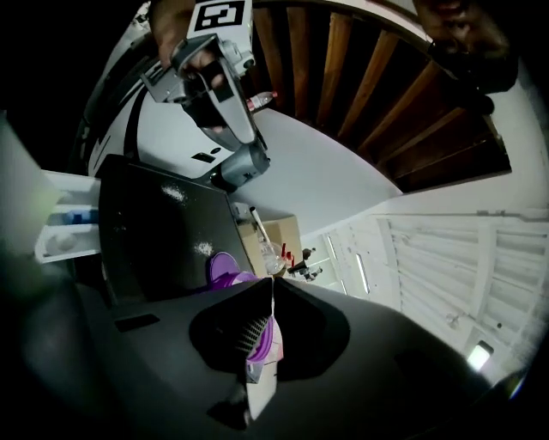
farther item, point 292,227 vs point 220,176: Point 292,227
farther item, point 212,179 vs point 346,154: Point 346,154
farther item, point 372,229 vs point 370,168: Point 372,229
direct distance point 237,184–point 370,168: 154 cm
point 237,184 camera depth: 127 cm
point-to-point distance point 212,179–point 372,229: 296 cm
